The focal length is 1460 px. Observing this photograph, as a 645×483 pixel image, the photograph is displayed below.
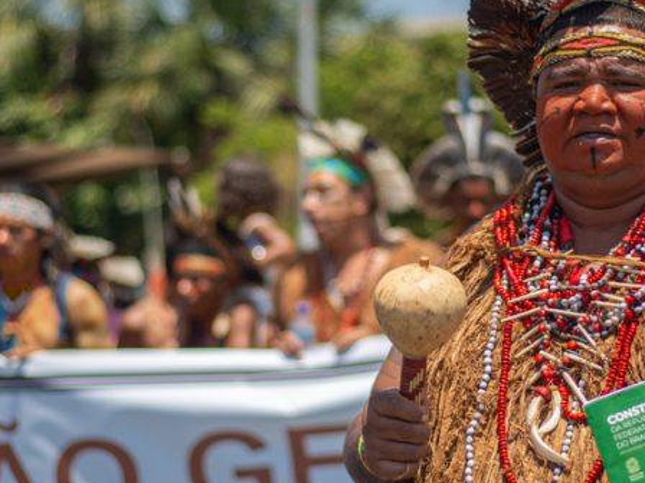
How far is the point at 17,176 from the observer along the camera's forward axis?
16.3 meters

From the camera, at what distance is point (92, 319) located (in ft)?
19.8

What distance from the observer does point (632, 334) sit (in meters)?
2.48

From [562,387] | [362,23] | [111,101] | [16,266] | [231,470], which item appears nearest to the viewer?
[562,387]

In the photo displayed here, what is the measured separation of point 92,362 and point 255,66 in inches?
1264

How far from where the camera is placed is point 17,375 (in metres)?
5.14

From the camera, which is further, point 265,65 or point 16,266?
point 265,65

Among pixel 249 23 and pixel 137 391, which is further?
pixel 249 23

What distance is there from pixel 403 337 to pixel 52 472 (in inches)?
121

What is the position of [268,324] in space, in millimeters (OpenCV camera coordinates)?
(-248, 381, 6726)

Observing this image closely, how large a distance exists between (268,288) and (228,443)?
2.62m

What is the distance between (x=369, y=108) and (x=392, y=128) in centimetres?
83

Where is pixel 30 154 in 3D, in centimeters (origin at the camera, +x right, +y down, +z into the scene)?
(-291, -87, 1462)

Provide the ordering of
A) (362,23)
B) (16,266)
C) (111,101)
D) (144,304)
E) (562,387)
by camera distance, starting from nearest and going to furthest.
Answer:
(562,387), (16,266), (144,304), (111,101), (362,23)

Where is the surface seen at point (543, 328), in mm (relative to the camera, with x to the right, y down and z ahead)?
(386, 152, 2555)

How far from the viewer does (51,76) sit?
3551 centimetres

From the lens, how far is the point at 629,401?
226 cm

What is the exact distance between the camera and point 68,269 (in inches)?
282

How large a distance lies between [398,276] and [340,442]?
275 cm

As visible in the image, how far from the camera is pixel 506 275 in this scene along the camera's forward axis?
266 centimetres

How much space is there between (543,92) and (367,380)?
2.52 metres

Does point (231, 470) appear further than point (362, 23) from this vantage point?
No

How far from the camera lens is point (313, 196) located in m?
6.08
